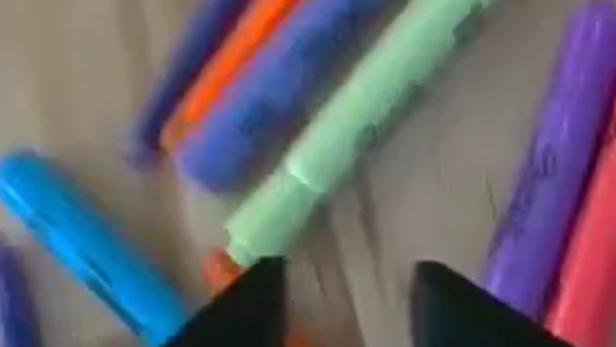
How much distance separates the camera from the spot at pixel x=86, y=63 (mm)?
roughly 248 millimetres

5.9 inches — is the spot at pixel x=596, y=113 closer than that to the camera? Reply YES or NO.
NO

